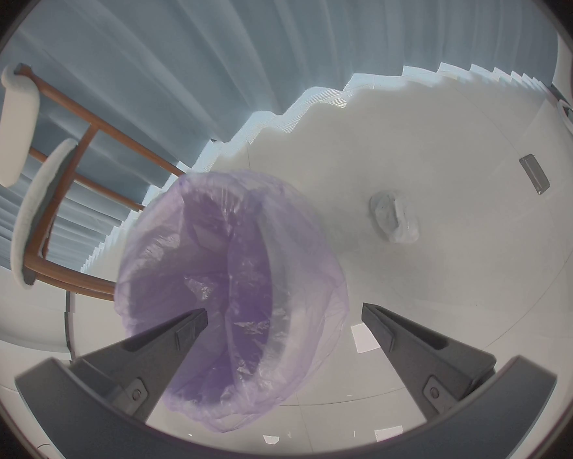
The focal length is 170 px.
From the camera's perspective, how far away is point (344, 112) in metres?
0.433

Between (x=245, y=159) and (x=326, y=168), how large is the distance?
269 millimetres

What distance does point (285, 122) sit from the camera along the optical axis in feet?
1.661

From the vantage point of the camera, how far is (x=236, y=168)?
1.699 feet

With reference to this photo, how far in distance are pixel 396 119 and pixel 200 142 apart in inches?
25.89

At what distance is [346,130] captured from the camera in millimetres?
410

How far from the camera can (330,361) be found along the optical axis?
0.266 meters

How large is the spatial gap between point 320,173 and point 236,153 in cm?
32.3

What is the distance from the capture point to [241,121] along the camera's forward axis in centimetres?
51.4

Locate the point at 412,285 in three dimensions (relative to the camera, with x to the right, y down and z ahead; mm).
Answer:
(232, 102, 257)

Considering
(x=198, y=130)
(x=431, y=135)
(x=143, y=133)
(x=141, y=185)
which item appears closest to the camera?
(x=431, y=135)

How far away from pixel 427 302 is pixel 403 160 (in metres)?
0.310

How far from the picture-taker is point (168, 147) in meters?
0.472

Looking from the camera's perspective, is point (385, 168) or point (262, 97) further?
point (262, 97)

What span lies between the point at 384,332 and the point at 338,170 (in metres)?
0.376

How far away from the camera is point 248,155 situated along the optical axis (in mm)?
516

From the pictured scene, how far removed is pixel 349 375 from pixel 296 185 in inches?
16.87

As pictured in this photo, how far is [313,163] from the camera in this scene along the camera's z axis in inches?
16.32

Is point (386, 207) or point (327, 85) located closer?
point (386, 207)

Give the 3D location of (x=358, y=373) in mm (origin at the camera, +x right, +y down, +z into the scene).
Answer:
(134, 269, 240)

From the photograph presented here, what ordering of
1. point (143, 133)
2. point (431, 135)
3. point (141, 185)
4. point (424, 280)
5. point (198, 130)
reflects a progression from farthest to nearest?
1. point (141, 185)
2. point (198, 130)
3. point (143, 133)
4. point (431, 135)
5. point (424, 280)

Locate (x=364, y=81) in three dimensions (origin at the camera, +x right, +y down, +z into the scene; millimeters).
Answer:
(279, -526, 446)
